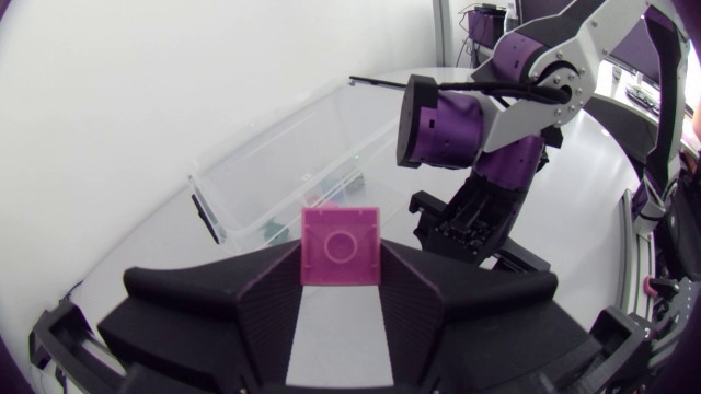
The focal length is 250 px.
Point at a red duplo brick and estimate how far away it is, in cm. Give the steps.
Pixel: (342, 246)
Endpoints: (340, 207), (340, 285)
Apparent size = 285 − 207 = 78 px
Real size ≈ 3.2 cm
Depth = focal length × real size / apparent size = 250 × 3.2 / 78 = 10.3 cm
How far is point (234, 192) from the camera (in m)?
0.331
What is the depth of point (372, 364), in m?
0.220
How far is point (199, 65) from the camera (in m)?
0.482
